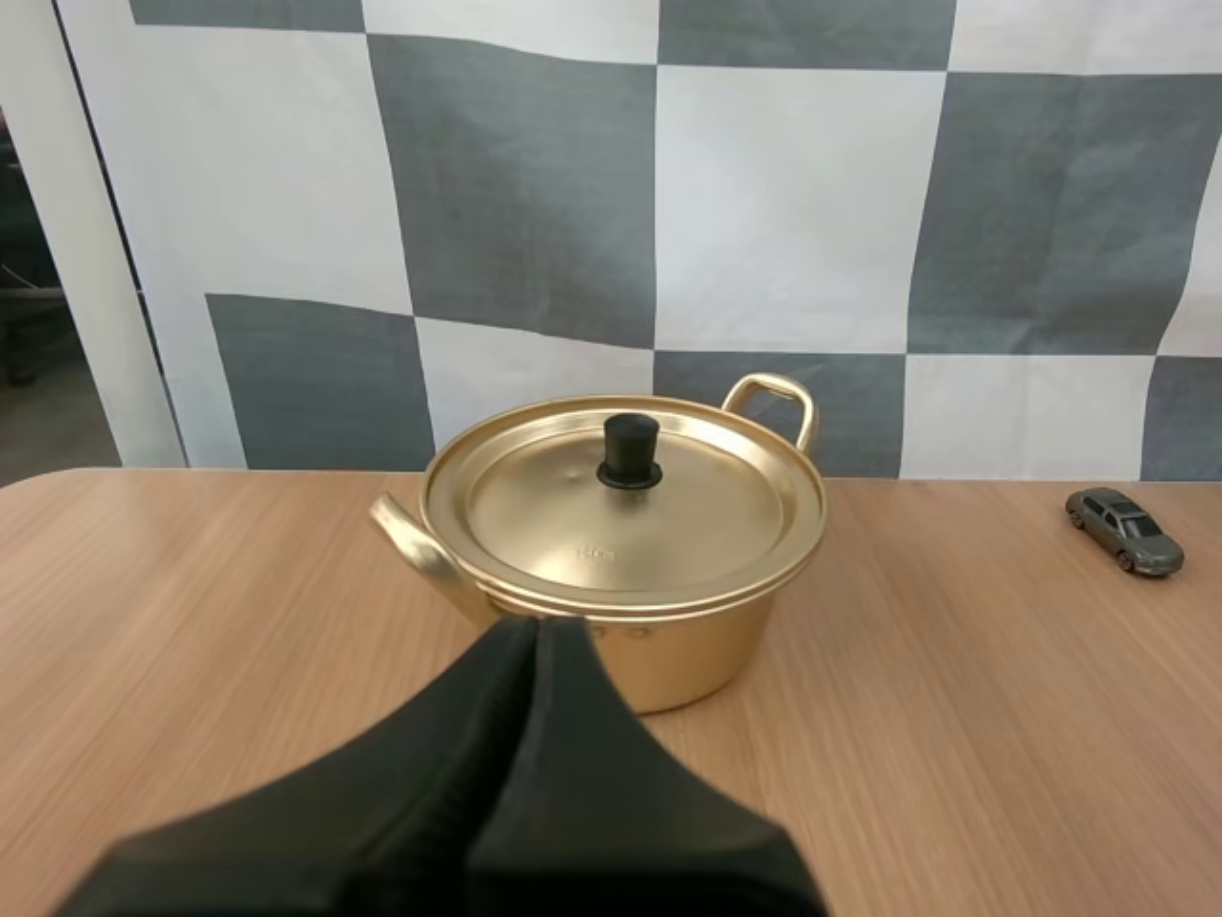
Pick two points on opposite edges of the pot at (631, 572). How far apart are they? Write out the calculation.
Physical span ≈ 14.9 cm
Edge pixels: (427, 579), (823, 529)
Span in pixels = √((823 - 427)² + (579 - 529)²) = 399 px
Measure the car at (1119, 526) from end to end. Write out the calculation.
Physical span ≈ 6.1 cm
Edge pixels: (1081, 491), (1171, 574)
Span in pixels = √((1171 - 1081)² + (574 - 491)²) = 122 px
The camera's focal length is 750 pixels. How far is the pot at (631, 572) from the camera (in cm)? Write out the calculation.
Distance = focal length × physical span / span in pixels = 750 × 14.9 / 399 = 28.0 cm
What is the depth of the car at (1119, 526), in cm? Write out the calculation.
Distance = focal length × physical span / span in pixels = 750 × 6.1 / 122 = 37.5 cm
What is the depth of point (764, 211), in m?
0.43
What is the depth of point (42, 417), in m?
2.24
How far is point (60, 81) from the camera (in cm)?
42.8
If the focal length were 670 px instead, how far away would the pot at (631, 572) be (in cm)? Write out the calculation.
Distance = focal length × physical span / span in pixels = 670 × 14.9 / 399 = 25.0 cm
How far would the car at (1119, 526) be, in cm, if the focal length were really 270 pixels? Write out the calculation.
Distance = focal length × physical span / span in pixels = 270 × 6.1 / 122 = 13.5 cm
